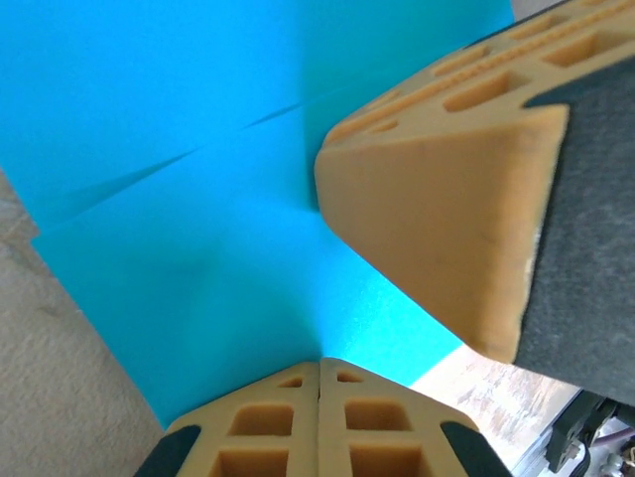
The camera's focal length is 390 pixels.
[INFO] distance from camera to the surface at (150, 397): 7 centimeters
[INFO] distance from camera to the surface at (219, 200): 6 centimeters
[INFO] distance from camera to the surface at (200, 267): 6 centimeters
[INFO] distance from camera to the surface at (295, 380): 8 centimeters
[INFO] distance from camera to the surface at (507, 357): 5 centimeters
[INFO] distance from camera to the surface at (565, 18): 6 centimeters
